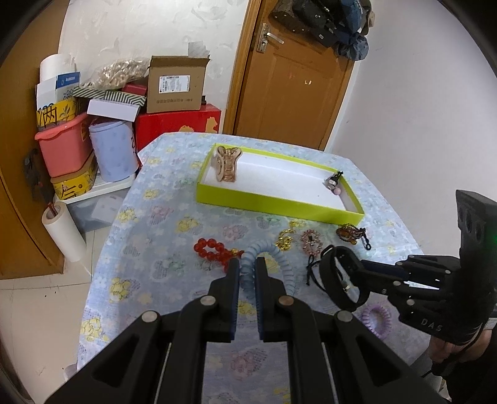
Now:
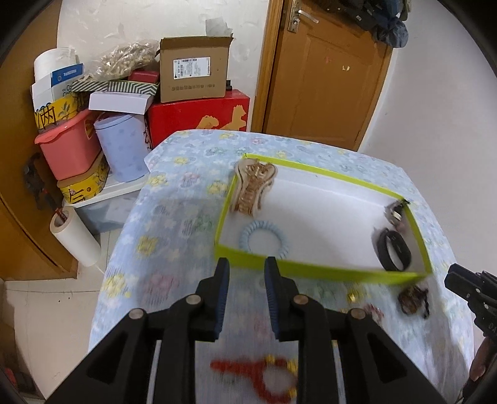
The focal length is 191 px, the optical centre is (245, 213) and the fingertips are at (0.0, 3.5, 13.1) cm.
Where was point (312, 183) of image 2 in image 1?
[266, 164]
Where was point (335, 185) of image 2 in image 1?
[284, 164]
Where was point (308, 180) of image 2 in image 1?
[262, 161]
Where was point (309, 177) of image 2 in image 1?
[261, 159]
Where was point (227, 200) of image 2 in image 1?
[204, 166]
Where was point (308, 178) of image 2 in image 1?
[261, 159]
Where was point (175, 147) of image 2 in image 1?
[165, 142]
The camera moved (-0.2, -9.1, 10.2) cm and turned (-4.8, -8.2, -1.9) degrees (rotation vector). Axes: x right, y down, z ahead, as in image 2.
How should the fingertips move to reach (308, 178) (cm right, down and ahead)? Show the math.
Same point in image 1: (261, 159)
Lens distortion: small
Corrected for the turn = (261, 159) rotated by (4.8, 8.2, 1.9) degrees = (292, 141)
Disparity in y = 141 - 178 = -37 px
Pixels from centre = 141 - 213 = -72 px
Depth = (focal length * move down - pixels from centre * move ahead) / disparity = (191 * (-9.1) - (-72) * 10.2) / (-37) = (-1738.1 - (-734.4)) / (-37) = -1003.7 / (-37) = 27.1 cm
Right of the camera ≈ 9.4 cm
Down from the camera ≈ -5.2 cm
Offset = (right, down, depth) - fingertips = (9.4, -5.2, 27.1) - (0.0, 3.5, 13.1) = (9.4, -8.7, 14.0) cm
Between the fingers? no
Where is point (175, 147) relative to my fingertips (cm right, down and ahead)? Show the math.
Same point in image 1: (165, 142)
Lens distortion: too large to triangulate
Depth by eye ≈ 30.9 cm
Right of the camera ≈ -12.4 cm
Down from the camera ≈ -11.6 cm
Offset = (right, down, depth) - fingertips = (-12.4, -11.6, 30.9) - (0.0, 3.5, 13.1) = (-12.4, -15.1, 17.8) cm
Between the fingers? no
